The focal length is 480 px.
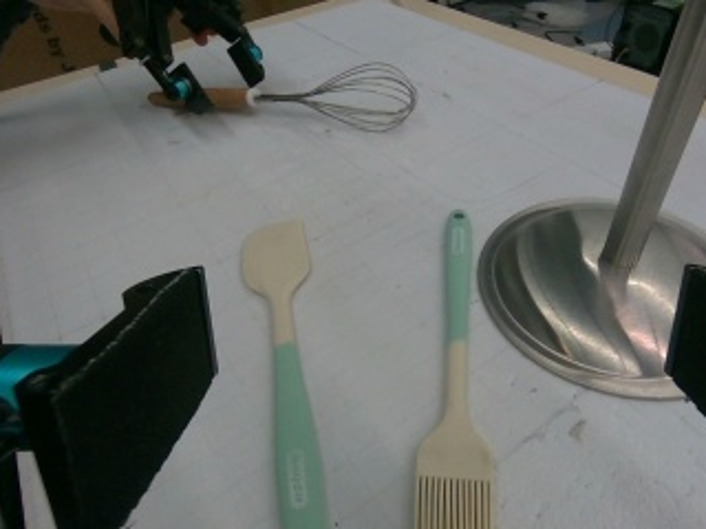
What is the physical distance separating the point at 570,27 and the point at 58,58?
84.62 inches

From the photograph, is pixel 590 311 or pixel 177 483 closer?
pixel 177 483

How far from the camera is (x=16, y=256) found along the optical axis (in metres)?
0.34

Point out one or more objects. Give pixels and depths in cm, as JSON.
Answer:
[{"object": "whisk", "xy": [351, 98], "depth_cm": 45.9}]

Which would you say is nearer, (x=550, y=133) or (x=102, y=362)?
(x=102, y=362)

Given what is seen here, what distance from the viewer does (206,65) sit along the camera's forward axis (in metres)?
0.56

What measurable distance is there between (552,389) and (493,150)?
210mm

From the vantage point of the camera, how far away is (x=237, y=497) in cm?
20.2

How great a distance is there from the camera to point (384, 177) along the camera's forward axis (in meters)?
0.36

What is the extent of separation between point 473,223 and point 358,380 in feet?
0.44

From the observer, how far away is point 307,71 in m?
0.52

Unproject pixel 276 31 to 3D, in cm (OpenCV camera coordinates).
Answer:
(-9.6, -29.7, 61.7)

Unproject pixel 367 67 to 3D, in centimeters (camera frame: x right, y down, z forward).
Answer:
(1.6, -21.1, 51.0)

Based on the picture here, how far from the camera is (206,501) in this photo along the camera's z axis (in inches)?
7.98

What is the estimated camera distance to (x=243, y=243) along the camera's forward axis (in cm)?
32.1

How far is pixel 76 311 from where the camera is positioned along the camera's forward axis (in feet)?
0.96

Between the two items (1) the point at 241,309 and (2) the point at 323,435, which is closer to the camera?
(2) the point at 323,435

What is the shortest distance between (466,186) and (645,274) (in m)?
0.13
